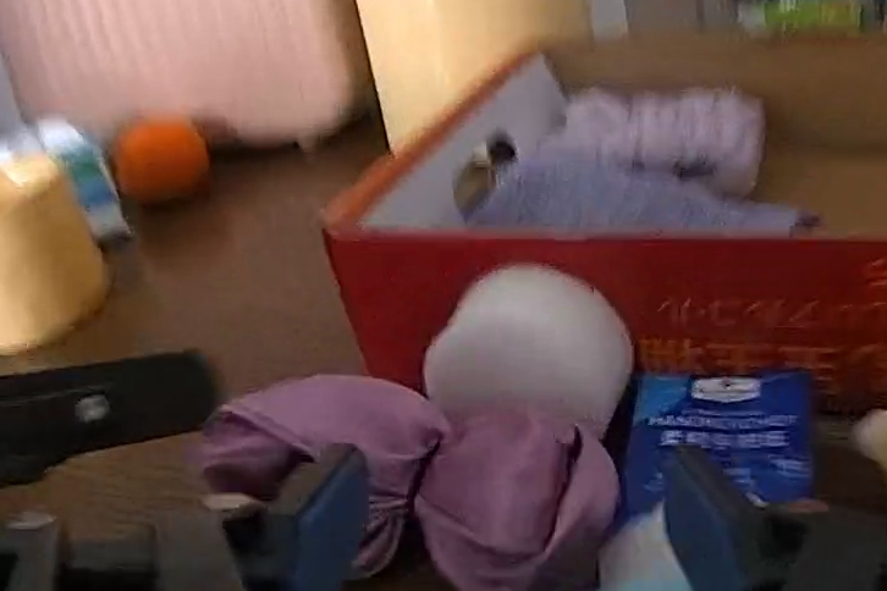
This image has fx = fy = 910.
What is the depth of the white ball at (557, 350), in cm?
27.8
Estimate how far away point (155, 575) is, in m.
0.09
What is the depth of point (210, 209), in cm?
55.3
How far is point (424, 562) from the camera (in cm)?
25.9
